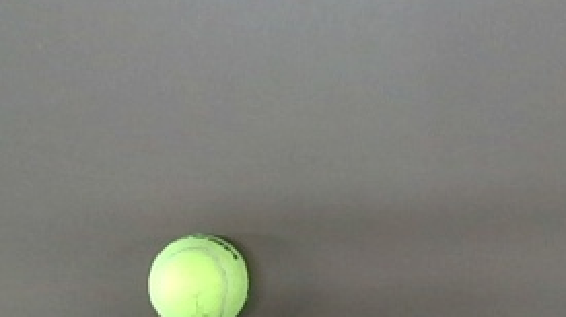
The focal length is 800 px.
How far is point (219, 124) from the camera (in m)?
0.56
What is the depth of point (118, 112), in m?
0.56
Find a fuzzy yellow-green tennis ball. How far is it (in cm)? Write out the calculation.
Location: (200, 276)
Opposite edges: (149, 284), (248, 284)
Size in the image = 248 - 149 = 99 px
Physical size: about 6.4 cm
Distance = focal length * physical size / size in the image = 800 * 6.4 / 99 = 51.7 cm
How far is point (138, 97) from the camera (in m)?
0.56
